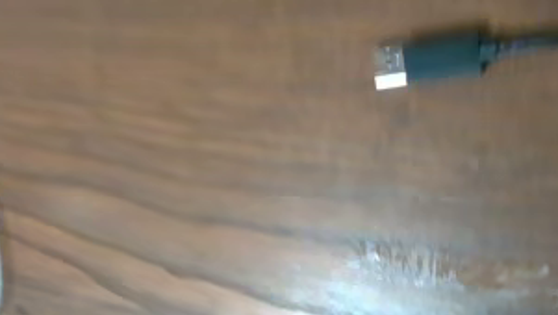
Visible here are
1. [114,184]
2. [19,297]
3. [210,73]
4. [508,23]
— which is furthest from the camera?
[19,297]

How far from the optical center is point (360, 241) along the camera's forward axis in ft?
0.773

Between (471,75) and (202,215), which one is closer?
(471,75)

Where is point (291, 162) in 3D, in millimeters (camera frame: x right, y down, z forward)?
(6, 2, 247)

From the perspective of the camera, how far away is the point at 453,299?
0.722 ft

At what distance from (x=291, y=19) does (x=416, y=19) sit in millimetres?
51

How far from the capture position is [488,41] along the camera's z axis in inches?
8.19

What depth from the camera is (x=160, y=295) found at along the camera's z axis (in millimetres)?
282

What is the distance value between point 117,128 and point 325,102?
0.103m

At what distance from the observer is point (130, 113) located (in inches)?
11.10

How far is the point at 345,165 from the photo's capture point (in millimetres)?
236

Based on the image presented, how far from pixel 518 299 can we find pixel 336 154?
88mm

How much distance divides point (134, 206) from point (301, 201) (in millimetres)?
84

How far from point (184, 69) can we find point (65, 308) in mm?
136

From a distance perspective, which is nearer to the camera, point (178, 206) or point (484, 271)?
point (484, 271)

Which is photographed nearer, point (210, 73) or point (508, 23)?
point (508, 23)

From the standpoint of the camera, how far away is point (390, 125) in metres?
0.227

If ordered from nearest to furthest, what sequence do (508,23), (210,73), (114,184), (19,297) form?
(508,23), (210,73), (114,184), (19,297)

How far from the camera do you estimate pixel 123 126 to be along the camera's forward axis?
11.19 inches

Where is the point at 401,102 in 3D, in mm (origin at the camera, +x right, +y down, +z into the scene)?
(47, -21, 224)

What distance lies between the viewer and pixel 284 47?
0.245 m

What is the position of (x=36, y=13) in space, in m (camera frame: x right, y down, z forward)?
(-0.114, -0.068, 0.303)

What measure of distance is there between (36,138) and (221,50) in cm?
11.2
